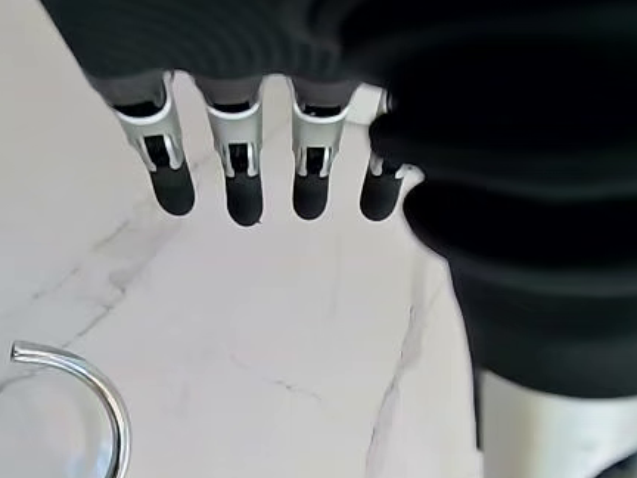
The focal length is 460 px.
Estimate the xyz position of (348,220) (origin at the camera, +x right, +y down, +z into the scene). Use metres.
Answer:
(0.052, -0.030, 0.817)

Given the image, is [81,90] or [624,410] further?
[81,90]

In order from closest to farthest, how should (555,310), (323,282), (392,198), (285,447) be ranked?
(555,310)
(392,198)
(285,447)
(323,282)

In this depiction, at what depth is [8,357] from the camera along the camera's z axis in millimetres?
522

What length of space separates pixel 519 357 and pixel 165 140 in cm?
12.5

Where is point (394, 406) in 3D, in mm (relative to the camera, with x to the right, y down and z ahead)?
(130, 286, 759)

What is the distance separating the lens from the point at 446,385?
2.731 ft

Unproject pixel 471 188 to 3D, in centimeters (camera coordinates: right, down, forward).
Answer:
(2.2, -0.7, 6.8)

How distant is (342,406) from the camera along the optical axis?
70.8cm

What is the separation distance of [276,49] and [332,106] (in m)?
0.06

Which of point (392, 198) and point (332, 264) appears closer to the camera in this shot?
point (392, 198)

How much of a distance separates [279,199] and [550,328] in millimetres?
706

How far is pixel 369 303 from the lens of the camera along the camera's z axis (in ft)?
2.59

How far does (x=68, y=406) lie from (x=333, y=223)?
0.48m

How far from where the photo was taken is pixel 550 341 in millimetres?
68

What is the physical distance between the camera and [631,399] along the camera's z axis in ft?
0.23

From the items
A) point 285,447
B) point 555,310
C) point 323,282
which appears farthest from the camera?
point 323,282

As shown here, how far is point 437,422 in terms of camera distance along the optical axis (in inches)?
31.33

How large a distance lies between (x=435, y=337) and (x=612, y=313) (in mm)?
827

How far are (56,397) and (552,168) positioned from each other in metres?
0.62

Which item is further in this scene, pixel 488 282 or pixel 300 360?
pixel 300 360

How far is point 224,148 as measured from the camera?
149mm

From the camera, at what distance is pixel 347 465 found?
0.68 m
